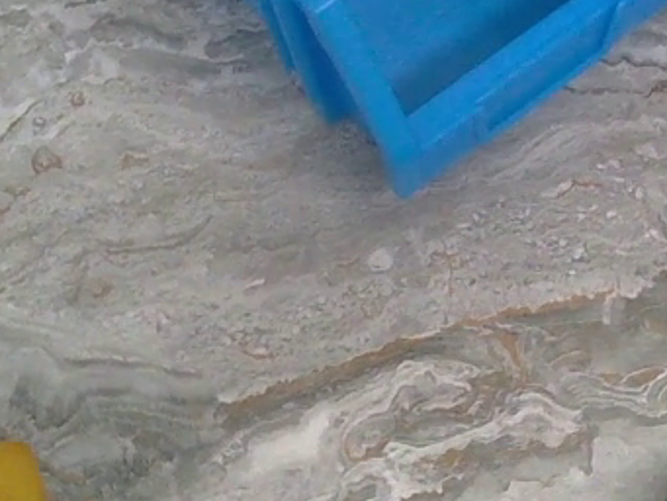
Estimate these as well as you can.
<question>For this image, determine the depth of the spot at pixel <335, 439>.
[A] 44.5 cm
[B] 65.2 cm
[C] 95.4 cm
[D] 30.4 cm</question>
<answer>D</answer>
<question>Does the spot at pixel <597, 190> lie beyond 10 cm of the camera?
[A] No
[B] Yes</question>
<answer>B</answer>
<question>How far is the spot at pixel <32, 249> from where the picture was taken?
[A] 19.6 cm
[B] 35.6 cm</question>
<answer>B</answer>
